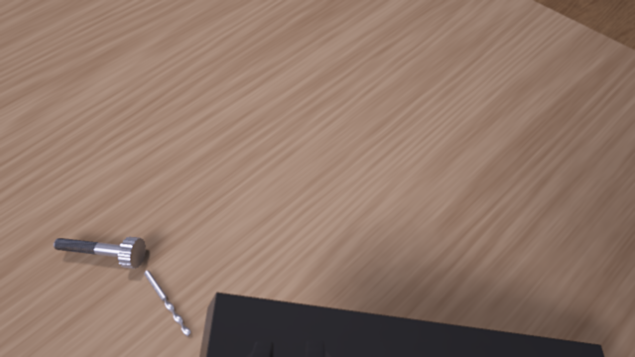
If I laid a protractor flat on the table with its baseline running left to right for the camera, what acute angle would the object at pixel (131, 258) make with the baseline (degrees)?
8
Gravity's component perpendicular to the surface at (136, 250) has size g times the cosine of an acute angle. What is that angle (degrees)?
89
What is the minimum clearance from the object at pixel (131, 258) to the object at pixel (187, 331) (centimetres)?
0.7
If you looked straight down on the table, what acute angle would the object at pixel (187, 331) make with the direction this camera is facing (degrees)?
36
